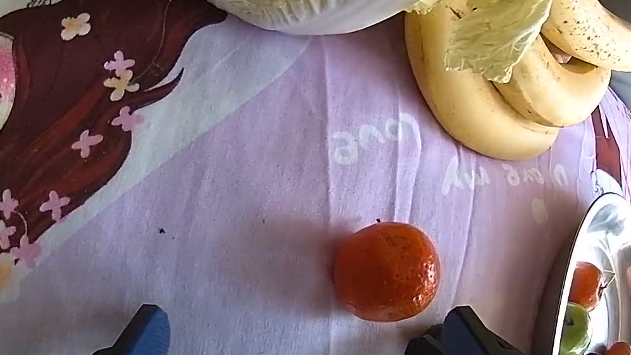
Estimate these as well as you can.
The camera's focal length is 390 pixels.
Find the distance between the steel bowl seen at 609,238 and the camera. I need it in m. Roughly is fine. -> Estimated at 0.25 m.
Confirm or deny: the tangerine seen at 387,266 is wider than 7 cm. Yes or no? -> No.
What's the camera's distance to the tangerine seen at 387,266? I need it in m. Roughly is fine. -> I'd say 0.12 m.
